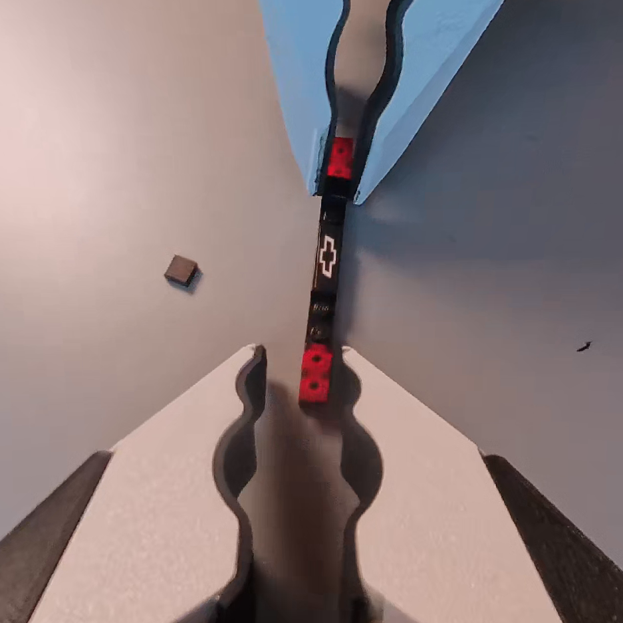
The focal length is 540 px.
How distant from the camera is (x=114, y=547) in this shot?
0.07 meters

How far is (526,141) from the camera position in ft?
0.66

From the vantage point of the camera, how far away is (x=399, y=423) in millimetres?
101

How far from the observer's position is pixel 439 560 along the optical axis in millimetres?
70

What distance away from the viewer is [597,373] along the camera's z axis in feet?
0.54
